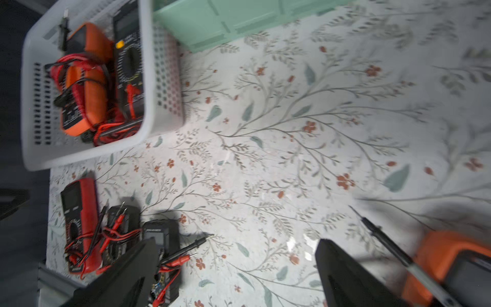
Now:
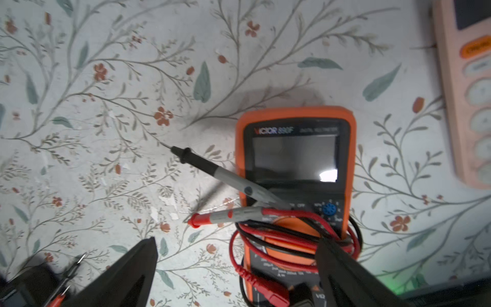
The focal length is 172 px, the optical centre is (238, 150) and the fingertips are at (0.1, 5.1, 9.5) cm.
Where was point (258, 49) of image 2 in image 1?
[472, 181]
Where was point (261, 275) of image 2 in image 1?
out of view
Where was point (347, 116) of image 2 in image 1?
out of view
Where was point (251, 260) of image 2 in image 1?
out of view
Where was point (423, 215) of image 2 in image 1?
out of view
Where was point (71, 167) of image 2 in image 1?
[243, 172]
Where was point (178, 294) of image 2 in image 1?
out of view
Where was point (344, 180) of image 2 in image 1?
out of view
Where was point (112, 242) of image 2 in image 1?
[239, 241]
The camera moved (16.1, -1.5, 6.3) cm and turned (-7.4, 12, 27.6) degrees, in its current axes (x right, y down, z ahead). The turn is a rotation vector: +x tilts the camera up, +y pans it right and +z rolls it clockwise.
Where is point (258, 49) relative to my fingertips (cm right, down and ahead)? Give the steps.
In image 1: (472, 181)
Lens distortion: small
Corrected for the turn = (472, 181) rotated by (7.4, -12, -27.6) degrees = (382, 72)
Shift in x = 382 - 258 = 124 px
Pixels from centre = 382 - 238 = 144 px
Depth = (focal length * move right - pixels from centre * move ahead) / shift = (172 * 16.1 - 144 * 6.3) / 124 = (2769.2 - 907.2) / 124 = 1862 / 124 = 15.0 cm
Right of the camera ≈ 1.8 cm
Down from the camera ≈ -8.2 cm
Offset = (right, down, depth) - fingertips = (1.8, -8.2, 15.0) - (0.1, 5.1, 9.5) = (1.7, -13.3, 5.5) cm
Is that point where the fingertips would close? no
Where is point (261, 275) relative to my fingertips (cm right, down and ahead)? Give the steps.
In image 1: out of view, so can't triangulate
Depth by eye ≈ 14.4 cm
Right of the camera ≈ 2.0 cm
Down from the camera ≈ 9.7 cm
Offset = (right, down, depth) - fingertips = (2.0, 9.7, 14.4) - (0.1, 5.1, 9.5) = (1.9, 4.6, 4.9) cm
Is that point where the fingertips would close? no
